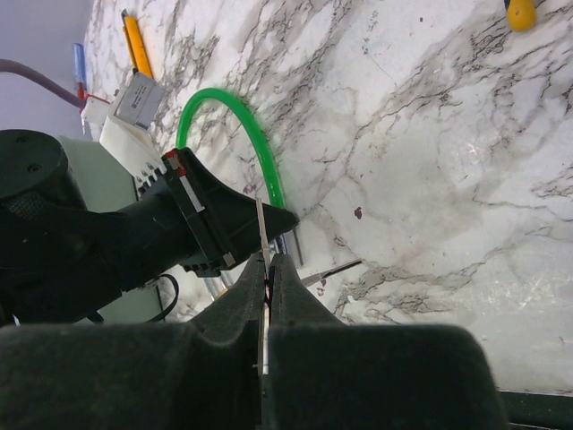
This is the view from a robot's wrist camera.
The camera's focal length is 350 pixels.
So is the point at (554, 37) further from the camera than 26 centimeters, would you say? Nope
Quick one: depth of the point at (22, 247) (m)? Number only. 0.175
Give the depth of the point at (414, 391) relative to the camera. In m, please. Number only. 0.030
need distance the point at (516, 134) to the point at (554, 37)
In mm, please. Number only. 49
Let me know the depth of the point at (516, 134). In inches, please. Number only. 7.7
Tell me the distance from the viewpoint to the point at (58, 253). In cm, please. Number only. 19.2
